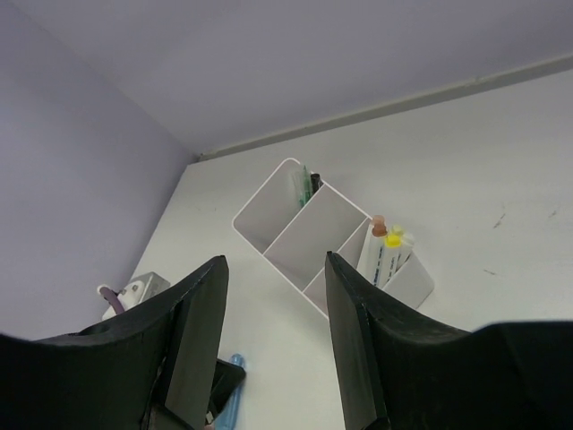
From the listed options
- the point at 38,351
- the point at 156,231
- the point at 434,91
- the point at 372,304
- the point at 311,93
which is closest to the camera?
the point at 38,351

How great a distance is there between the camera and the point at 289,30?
1.637ft

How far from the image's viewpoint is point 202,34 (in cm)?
54.5

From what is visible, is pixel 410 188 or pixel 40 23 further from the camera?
pixel 40 23

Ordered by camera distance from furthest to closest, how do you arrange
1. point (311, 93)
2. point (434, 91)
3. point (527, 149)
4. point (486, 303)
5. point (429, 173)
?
point (311, 93) → point (434, 91) → point (429, 173) → point (527, 149) → point (486, 303)

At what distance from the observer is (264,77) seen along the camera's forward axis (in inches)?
23.12

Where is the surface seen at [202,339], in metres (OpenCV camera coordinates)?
(-0.026, 0.036, 0.106)

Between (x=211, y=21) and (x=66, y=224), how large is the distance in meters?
0.441

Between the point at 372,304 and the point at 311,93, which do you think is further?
the point at 311,93

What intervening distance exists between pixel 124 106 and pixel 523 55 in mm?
705

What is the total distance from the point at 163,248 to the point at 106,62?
0.370 meters

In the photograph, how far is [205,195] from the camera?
0.706 m

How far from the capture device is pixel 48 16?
23.59 inches

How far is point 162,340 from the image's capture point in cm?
7.4

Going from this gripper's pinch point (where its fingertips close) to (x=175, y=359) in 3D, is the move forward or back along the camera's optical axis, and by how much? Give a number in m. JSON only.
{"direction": "back", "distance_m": 0.068}

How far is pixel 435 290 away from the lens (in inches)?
13.49

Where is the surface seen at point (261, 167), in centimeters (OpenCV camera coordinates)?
(-4.7, -9.0, 64.0)

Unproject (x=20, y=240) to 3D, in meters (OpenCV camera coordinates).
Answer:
(-0.452, 0.039, 0.590)

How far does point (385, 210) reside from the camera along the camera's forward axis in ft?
1.407

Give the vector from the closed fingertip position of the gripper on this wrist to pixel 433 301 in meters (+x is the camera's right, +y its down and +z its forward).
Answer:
(0.145, 0.061, 0.189)

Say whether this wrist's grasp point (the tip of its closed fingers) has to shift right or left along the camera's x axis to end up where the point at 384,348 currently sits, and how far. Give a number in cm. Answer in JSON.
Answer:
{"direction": "right", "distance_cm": 2.2}

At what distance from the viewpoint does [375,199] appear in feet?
1.469

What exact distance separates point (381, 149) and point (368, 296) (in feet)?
1.380

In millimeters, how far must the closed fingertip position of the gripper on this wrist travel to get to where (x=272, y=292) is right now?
327

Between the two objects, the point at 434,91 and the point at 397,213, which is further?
the point at 434,91

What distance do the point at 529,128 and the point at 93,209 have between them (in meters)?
0.712

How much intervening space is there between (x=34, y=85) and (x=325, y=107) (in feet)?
1.684
